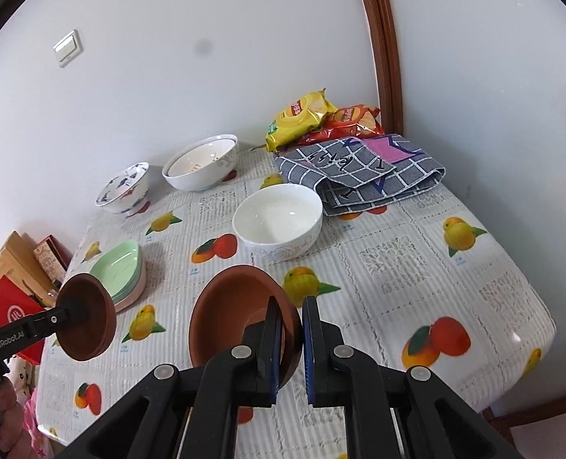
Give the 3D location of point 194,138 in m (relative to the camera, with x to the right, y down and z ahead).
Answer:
(-0.243, -0.251, 0.627)

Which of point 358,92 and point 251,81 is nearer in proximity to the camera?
point 251,81

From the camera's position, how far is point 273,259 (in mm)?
322

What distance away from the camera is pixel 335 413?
190 mm

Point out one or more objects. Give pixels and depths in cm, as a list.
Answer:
- small white bowl (277,219): 37.6 cm

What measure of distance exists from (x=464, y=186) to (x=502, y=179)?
4.91 inches

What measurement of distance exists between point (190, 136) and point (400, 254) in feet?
1.94

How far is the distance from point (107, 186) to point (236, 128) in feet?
1.33

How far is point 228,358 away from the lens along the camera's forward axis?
7.3cm

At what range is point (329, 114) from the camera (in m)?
0.48

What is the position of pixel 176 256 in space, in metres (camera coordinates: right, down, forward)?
(-0.185, 0.045, 0.406)

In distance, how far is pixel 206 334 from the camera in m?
0.13

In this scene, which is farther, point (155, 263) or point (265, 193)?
point (155, 263)

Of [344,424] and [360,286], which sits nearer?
[344,424]

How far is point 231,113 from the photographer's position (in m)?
0.61

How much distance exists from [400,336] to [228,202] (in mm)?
384

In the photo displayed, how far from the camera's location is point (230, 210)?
1.518 feet

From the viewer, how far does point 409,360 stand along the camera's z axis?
0.678 ft
